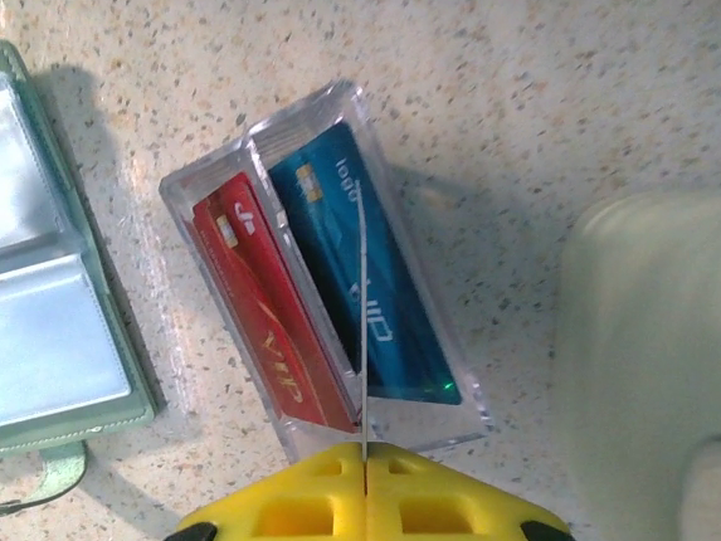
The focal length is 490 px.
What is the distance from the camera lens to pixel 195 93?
0.187 metres

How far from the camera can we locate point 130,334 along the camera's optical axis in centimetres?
20.6

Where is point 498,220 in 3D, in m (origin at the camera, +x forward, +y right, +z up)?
(0.186, 0.052, 0.019)

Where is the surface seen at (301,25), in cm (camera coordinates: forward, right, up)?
(18.0, -2.1, 8.8)

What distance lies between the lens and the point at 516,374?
196mm

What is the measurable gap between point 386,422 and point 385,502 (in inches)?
5.48

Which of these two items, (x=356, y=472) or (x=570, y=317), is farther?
(x=570, y=317)

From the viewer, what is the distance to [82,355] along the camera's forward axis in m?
0.200

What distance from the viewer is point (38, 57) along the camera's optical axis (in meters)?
0.189

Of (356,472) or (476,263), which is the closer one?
(356,472)

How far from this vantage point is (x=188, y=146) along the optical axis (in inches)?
7.51

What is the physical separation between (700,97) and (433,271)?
11.1 cm

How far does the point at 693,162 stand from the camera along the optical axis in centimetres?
17.7

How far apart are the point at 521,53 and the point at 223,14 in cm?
10.9

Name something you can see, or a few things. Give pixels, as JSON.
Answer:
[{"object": "blue card", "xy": [389, 293]}, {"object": "red card", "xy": [269, 312]}, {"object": "clear tray", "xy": [263, 132]}]

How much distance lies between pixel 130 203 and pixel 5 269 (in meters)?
0.057

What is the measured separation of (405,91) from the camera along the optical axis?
181 millimetres

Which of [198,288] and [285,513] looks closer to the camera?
[285,513]
